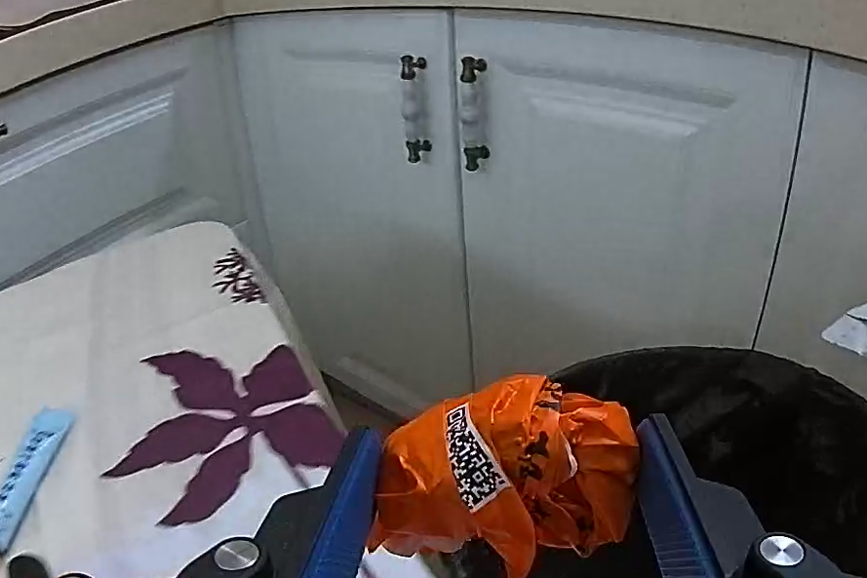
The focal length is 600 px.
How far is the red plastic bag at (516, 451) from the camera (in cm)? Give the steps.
Physical size ≈ 3.3 cm
Opposite edges: (488, 541), (541, 375)
Size in the image = sqrt((541 - 488)^2 + (541 - 375)^2) = 174 px
Depth = focal length * physical size / size in the image = 600 * 3.3 / 174 = 11.4 cm
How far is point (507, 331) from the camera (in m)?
0.722
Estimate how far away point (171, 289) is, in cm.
33.1
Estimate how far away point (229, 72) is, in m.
0.765
